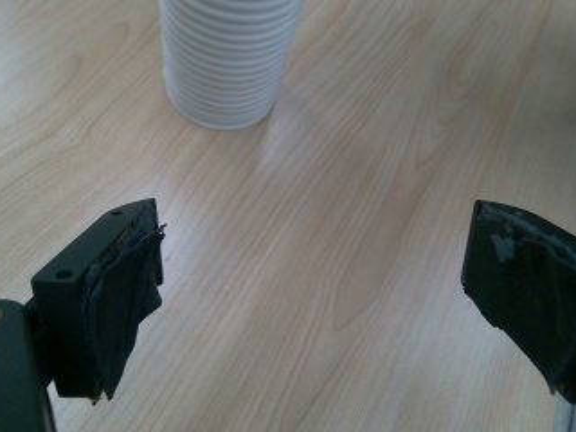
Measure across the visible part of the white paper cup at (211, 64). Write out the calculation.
Actual size ≈ 6.8 cm
Opposite edges: (164, 64), (285, 64)
Size in the image = 285 - 164 = 121 px
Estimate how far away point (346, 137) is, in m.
0.263
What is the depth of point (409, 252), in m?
0.235
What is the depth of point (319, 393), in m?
0.191
